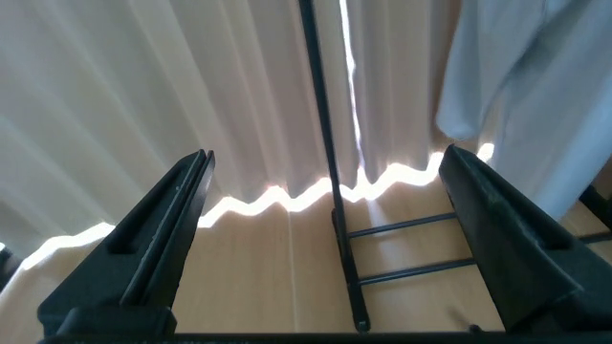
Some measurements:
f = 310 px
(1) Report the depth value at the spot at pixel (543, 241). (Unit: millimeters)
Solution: 109 millimeters.
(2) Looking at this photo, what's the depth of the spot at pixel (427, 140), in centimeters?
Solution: 97.0 centimeters.
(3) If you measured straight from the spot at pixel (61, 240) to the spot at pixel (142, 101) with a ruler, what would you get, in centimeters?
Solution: 74.8 centimeters.
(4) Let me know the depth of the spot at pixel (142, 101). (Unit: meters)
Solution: 0.830 meters.
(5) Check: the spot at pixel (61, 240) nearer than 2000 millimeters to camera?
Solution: Yes.
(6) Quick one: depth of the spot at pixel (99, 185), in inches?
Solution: 39.7 inches.
